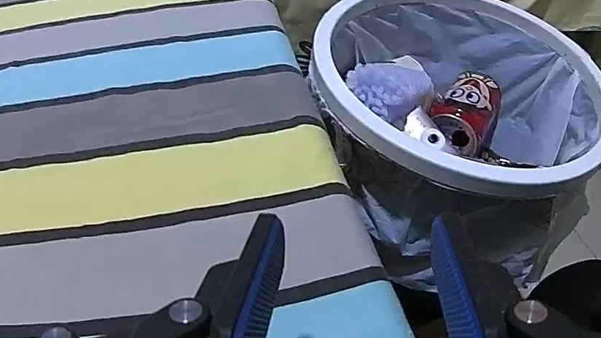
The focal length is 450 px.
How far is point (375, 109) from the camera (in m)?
0.280
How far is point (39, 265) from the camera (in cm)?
16.4
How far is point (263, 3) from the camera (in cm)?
36.1
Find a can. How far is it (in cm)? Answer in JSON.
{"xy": [465, 112], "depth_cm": 36.5}
